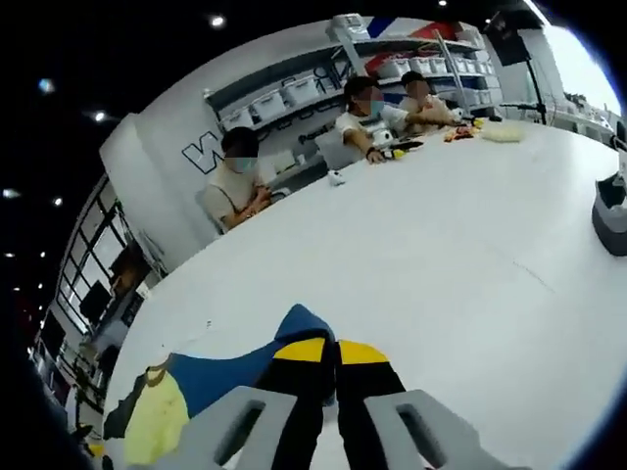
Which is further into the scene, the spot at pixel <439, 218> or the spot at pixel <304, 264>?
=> Probably the spot at pixel <304, 264>.
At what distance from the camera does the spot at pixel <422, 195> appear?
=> Close to 0.414 metres.
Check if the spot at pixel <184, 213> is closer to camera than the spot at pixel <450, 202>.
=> No
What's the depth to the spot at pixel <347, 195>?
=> Roughly 0.596 metres from the viewpoint.
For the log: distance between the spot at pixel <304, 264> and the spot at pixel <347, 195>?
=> About 0.291 metres apart.
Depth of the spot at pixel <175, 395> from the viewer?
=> That's 0.226 metres.
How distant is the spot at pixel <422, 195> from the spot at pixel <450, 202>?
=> Approximately 0.076 metres.
